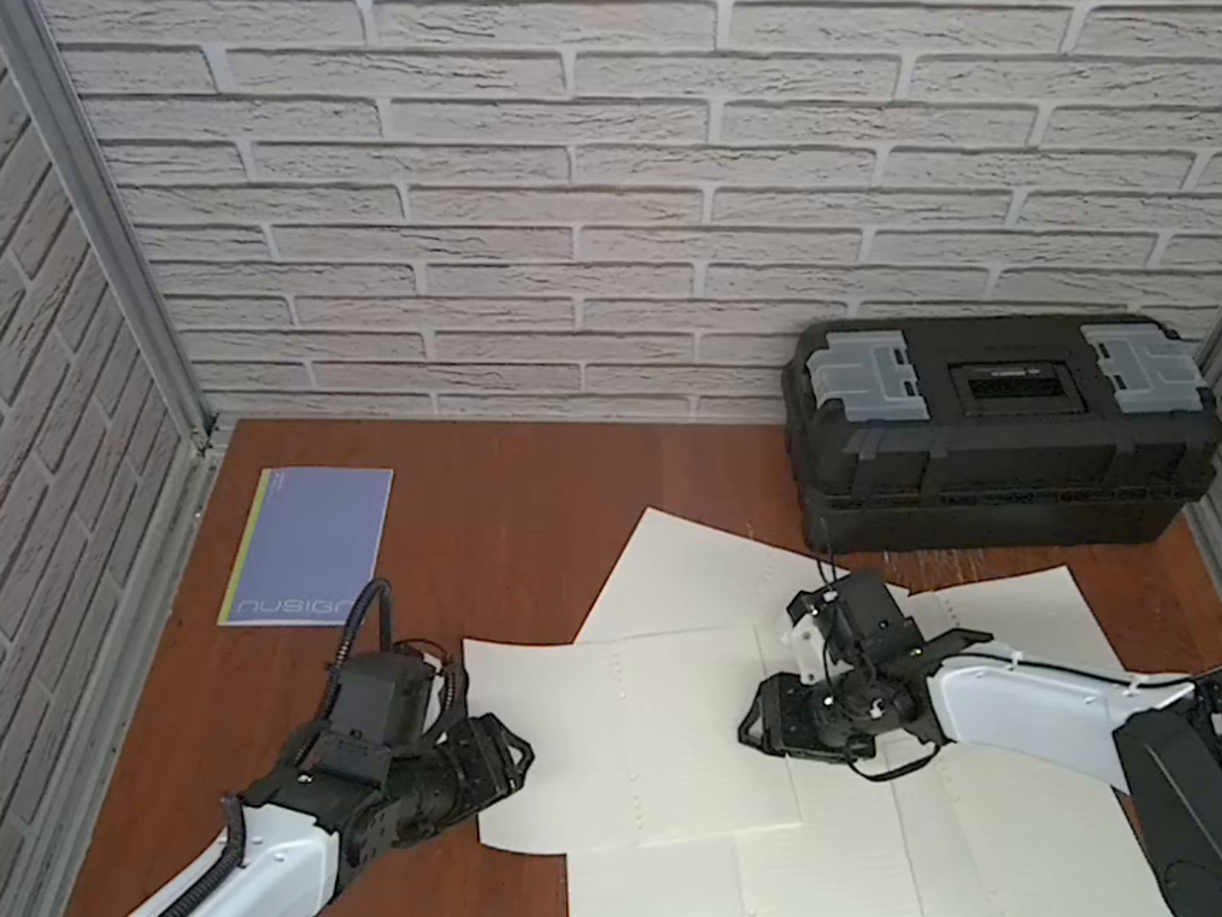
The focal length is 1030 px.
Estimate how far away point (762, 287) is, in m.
1.13
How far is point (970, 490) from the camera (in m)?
1.00
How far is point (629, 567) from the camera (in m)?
1.10
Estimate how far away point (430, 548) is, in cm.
111.4
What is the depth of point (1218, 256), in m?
1.10
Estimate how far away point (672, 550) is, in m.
1.12
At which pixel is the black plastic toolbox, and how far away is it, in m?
(909, 433), 0.994 m
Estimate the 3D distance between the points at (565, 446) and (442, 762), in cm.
54.0
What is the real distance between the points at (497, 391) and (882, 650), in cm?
63.0
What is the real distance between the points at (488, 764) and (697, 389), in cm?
59.9
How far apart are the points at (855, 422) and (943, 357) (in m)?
0.14
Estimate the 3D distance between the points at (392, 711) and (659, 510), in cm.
52.0
